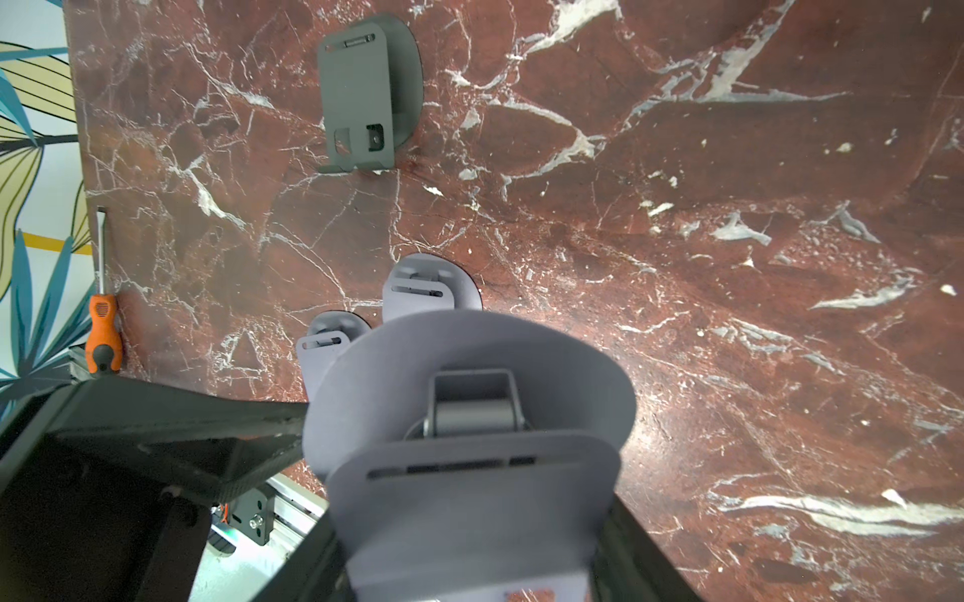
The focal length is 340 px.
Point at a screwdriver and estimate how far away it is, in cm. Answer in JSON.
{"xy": [102, 334], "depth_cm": 41.7}
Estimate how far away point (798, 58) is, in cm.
15.9
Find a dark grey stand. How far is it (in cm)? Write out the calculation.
Location: (364, 95)
Edges: (321, 94), (423, 92)
Size in the image = √((423 - 321)² + (94 - 92)²) = 102 px
True size ≈ 7.2 cm
Distance from the camera = focal length × true size / size in the image = 340 × 7.2 / 102 = 24.0 cm
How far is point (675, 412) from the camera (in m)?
0.206
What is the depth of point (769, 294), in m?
0.179
